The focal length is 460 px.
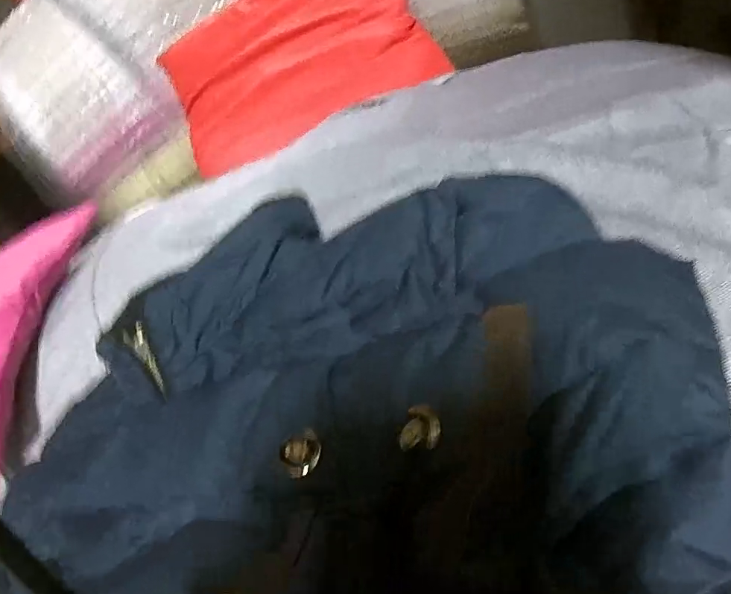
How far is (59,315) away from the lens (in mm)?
493

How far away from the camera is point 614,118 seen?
273mm

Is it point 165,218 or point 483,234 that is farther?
point 165,218

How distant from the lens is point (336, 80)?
584 mm

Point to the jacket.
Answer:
(378, 338)

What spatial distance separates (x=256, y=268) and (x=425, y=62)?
0.461 meters

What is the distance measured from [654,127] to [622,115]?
0.029m

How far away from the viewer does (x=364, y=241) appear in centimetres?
22.1

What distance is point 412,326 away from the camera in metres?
0.177

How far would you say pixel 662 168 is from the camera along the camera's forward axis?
0.703ft

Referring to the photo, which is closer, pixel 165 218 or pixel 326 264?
pixel 326 264

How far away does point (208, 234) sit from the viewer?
0.476 meters

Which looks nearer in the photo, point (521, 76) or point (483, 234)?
point (483, 234)

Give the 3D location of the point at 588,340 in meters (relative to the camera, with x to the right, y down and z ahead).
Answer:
(0.063, 0.011, 0.120)

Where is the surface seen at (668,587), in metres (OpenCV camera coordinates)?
(0.070, 0.063, 0.072)

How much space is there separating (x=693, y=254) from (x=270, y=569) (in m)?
0.200

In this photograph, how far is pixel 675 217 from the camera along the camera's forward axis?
0.184 meters

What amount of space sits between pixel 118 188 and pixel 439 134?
79.2 cm
